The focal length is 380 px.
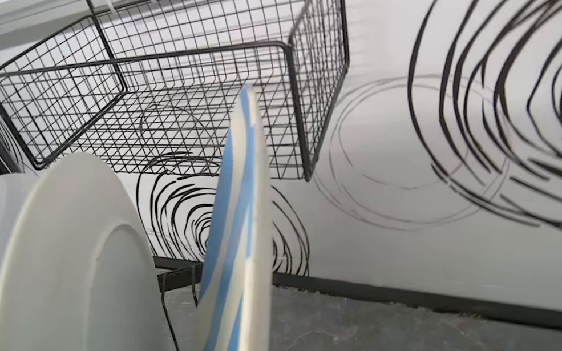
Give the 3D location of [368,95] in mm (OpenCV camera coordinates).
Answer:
(85, -76, 416)

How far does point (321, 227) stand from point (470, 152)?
203 millimetres

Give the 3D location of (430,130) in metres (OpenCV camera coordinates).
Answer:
(0.147, -0.041, 0.419)

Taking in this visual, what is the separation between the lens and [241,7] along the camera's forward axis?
1.201ft

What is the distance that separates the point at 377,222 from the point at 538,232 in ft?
0.53

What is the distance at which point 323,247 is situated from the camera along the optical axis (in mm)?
562

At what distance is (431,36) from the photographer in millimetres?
367

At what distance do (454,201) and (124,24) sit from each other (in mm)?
404

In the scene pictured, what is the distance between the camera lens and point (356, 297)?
1.784 ft

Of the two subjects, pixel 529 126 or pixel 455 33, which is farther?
pixel 529 126

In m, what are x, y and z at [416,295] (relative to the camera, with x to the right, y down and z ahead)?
(0.176, 0.152, 0.532)

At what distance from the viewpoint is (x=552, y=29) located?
1.122 ft

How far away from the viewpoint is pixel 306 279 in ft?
1.91

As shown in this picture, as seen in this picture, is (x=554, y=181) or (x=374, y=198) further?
(x=374, y=198)

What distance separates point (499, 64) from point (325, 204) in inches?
9.26

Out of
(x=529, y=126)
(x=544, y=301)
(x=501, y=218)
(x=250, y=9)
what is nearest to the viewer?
(x=250, y=9)

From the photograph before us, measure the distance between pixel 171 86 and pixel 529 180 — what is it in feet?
1.27

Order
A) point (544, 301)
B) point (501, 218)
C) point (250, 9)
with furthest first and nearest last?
point (544, 301) → point (501, 218) → point (250, 9)

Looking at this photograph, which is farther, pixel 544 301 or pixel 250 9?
pixel 544 301

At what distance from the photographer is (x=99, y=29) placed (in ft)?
1.31

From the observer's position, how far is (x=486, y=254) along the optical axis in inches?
18.88

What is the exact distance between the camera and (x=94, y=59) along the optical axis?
0.44m

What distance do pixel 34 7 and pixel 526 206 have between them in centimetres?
57.7
